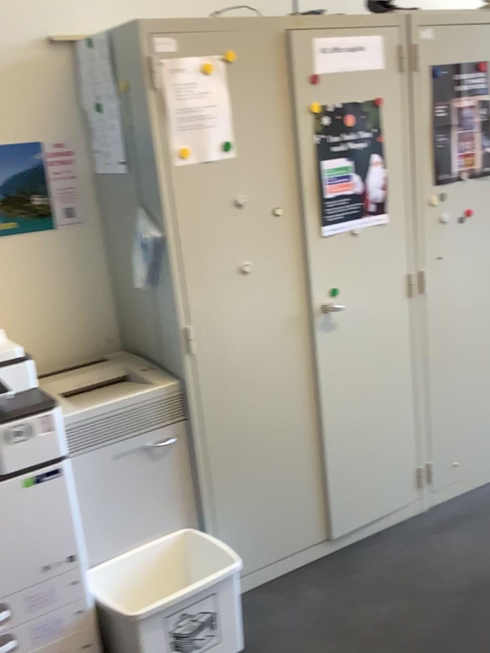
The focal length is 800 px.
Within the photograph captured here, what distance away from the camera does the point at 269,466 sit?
279cm

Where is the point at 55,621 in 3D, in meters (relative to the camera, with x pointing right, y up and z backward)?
(-0.53, -0.82, -2.23)

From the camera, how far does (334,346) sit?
9.28 ft

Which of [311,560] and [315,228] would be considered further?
[311,560]

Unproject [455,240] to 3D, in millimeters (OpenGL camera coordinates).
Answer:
(813, 334, -3071)

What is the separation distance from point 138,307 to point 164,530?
2.48 feet

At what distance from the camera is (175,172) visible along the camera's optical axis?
7.94 feet

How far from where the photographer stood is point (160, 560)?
2.59 metres

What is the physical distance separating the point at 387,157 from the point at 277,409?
3.18ft

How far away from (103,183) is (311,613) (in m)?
1.63

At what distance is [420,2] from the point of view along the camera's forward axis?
343cm

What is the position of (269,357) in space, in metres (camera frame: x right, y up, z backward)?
(0.09, -0.10, -2.71)

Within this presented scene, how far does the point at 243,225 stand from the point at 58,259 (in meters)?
0.69

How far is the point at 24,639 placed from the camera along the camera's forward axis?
2187mm

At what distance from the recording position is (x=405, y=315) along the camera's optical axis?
299cm

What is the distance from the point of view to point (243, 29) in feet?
8.09

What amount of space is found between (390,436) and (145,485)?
1014mm

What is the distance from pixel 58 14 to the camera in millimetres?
2662

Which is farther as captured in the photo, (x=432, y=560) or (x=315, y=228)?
(x=432, y=560)

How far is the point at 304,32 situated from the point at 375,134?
44 centimetres
